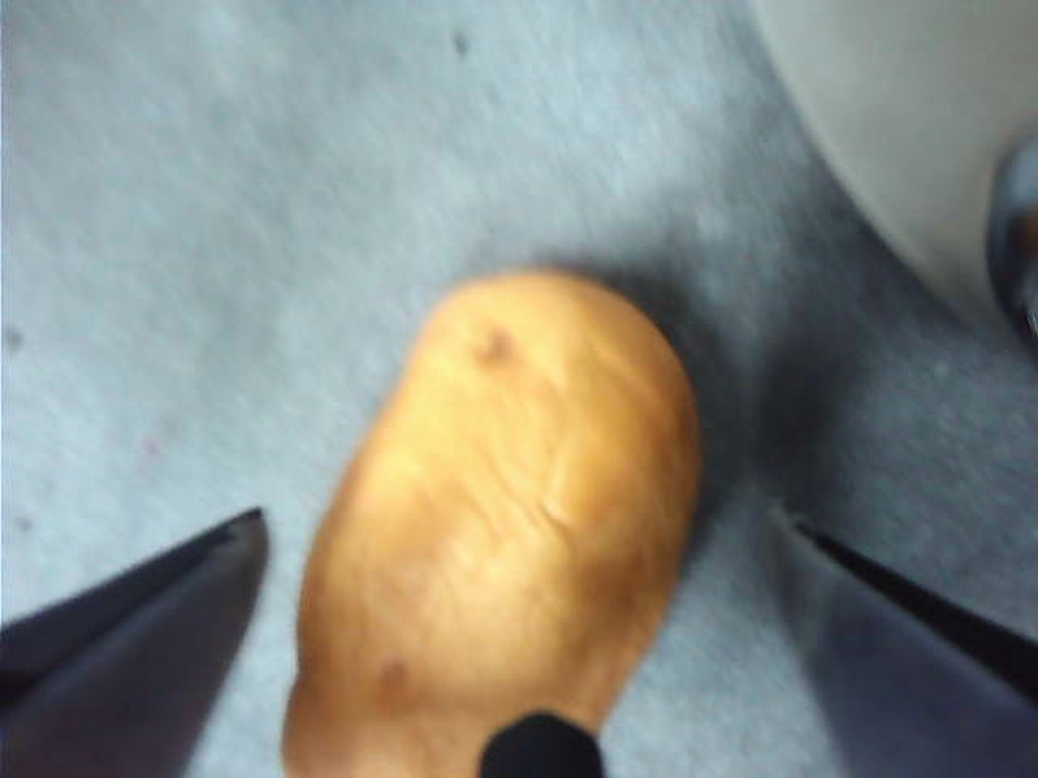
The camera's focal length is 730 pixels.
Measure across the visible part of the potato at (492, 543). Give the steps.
Real span ≈ 5.6 cm
Endpoints: (333, 498), (673, 595)
Apparent span = √((673 − 333)² + (595 − 498)²) = 354 px
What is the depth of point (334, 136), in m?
0.16
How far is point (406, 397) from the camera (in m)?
0.12
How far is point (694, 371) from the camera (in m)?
0.15
